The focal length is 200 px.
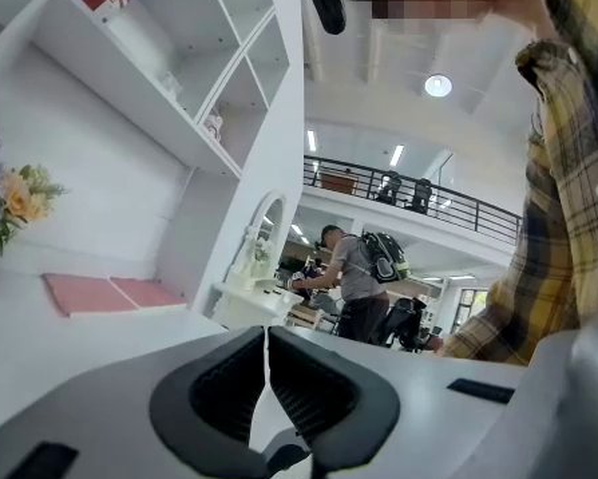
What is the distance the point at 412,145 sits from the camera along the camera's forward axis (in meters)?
4.881

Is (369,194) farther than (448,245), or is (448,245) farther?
(369,194)

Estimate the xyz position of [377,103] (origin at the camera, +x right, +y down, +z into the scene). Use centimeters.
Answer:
(216.3, -346.5, 457.8)

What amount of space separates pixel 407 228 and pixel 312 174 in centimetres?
277.3

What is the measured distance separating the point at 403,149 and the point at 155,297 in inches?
243.29

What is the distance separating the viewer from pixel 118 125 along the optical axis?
1.242ft

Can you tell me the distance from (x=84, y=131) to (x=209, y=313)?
1.188 meters

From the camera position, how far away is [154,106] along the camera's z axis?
0.332 m

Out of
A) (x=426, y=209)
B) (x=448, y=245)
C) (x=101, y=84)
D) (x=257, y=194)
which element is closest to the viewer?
(x=101, y=84)

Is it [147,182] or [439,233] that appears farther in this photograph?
[439,233]

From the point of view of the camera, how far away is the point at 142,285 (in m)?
0.565

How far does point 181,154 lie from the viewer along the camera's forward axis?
0.590 m

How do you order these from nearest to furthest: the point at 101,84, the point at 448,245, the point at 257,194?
the point at 101,84
the point at 257,194
the point at 448,245

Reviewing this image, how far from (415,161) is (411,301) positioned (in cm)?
403.5

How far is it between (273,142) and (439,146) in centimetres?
525.6

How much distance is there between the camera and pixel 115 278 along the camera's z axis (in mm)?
495

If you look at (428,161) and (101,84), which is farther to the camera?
(428,161)

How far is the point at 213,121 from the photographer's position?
0.610 meters

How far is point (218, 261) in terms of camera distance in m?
1.152

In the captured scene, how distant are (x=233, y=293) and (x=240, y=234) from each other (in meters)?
0.411

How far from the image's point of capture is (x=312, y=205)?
195.27 inches

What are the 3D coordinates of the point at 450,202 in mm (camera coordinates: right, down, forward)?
(3751, -855, 4493)

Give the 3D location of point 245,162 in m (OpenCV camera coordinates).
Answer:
(-0.188, -0.281, 0.681)
